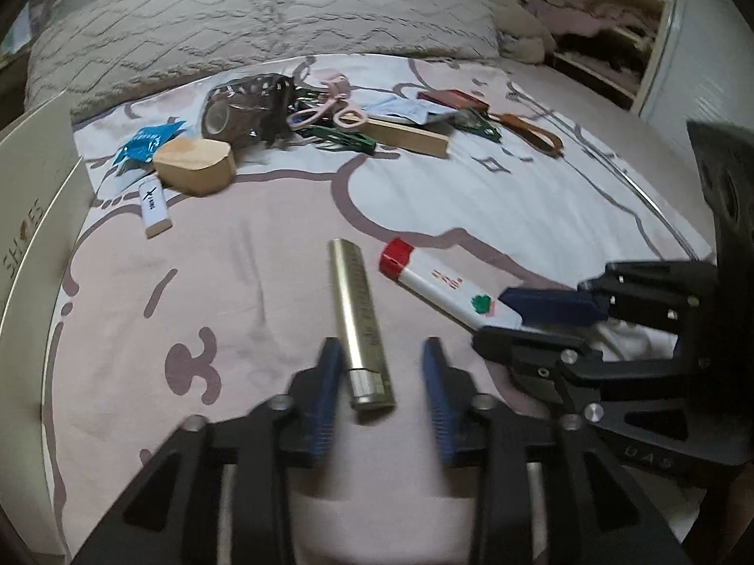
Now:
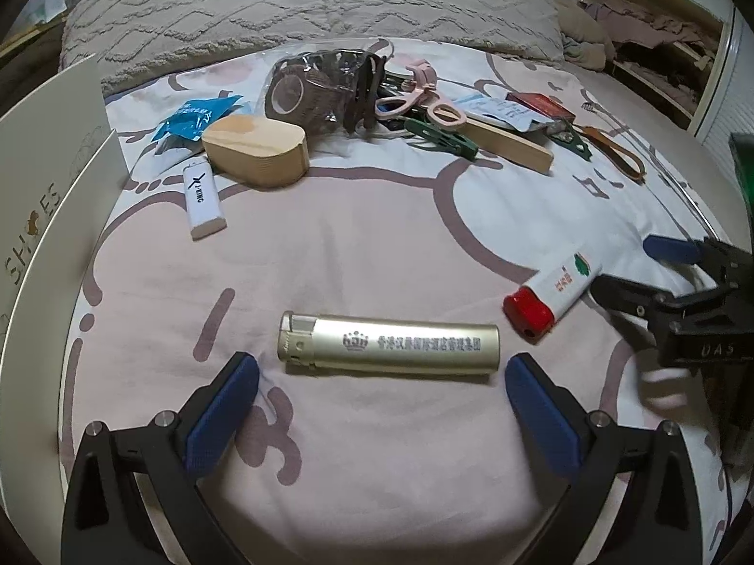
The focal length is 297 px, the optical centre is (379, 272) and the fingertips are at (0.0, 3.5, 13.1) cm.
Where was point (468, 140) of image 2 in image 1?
[368, 138]
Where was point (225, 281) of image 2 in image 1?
[171, 263]
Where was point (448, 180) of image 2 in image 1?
[346, 172]
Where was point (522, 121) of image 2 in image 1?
[421, 115]
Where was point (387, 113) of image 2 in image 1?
[299, 124]
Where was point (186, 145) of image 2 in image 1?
[141, 166]
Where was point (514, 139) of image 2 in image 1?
[411, 131]
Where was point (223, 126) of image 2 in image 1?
[169, 148]
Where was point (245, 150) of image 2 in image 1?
[184, 165]
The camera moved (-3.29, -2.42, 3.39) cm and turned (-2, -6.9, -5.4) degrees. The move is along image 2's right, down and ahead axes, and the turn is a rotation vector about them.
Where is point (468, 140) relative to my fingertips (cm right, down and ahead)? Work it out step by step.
Match in image 1: (368, 138)
Lens distortion: too large to triangulate
Depth ≈ 18.3 cm
Right of the camera ≈ 6.1 cm
Down from the camera ≈ -9.0 cm
Offset = (right, down, depth) - fingertips = (6.1, -9.0, 18.3) - (0.0, 3.5, 13.1) = (6.1, -12.5, 5.2) cm
Between the fingers? no
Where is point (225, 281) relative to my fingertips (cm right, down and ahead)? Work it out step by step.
Match in image 1: (171, 263)
Lens distortion: too large to triangulate
Depth ≈ 11.9 cm
Right of the camera ≈ -6.8 cm
Down from the camera ≈ 0.4 cm
Offset = (right, down, depth) - fingertips = (-6.8, 0.4, 11.9) - (0.0, 3.5, 13.1) = (-6.8, -3.1, -1.2) cm
Between the fingers? no
